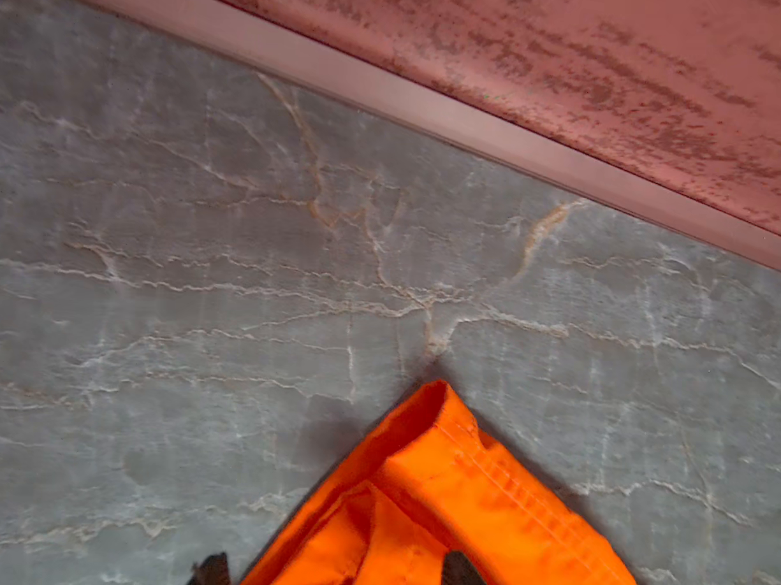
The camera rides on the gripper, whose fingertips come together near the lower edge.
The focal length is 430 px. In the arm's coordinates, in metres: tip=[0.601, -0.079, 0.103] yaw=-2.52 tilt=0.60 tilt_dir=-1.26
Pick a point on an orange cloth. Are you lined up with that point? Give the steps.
Orange cloth: at (430, 490)
Spot straight below the gripper: (288, 487)
Offset right in the image ≈ 0.057 m
Offset up in the image ≈ -0.001 m
Image right, in the arm's axes = (cos(yaw), sin(yaw)) = (cos(-2.52), sin(-2.52)) = (-0.813, -0.582)
Image up, in the arm's axes = (-sin(yaw), cos(yaw)) = (0.582, -0.813)
Move = offset right × image right + offset up × image up = 0.057 × (-0.813, -0.582) + (-0.001) × (0.582, -0.813) = (-0.047, -0.032) m
Goal = tip + move = (0.601, -0.079) + (-0.047, -0.032) = (0.554, -0.111) m
Distance to move = √((-0.047)² + (-0.032)²) = 0.057 m
Lined up (within 0.02 m)? 0.057 ≥ 0.02, so no
